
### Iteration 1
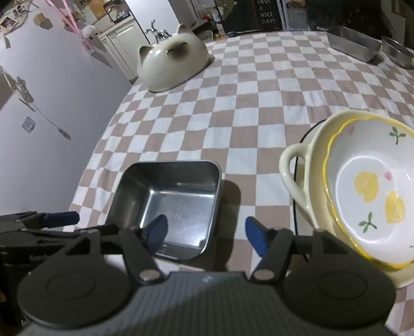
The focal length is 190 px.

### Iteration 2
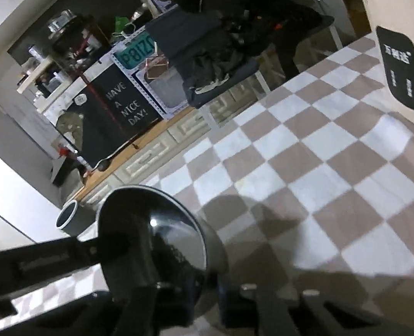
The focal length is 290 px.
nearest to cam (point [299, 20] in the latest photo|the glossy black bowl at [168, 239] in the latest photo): glossy black bowl at [168, 239] in the latest photo
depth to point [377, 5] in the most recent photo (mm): 157
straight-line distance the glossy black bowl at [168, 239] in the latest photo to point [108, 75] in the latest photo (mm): 1720
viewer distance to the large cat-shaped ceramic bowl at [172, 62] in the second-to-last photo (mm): 353
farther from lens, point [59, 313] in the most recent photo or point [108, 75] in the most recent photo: point [108, 75] in the most recent photo
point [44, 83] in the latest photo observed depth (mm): 1633
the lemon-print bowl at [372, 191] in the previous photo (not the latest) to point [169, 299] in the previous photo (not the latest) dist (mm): 198
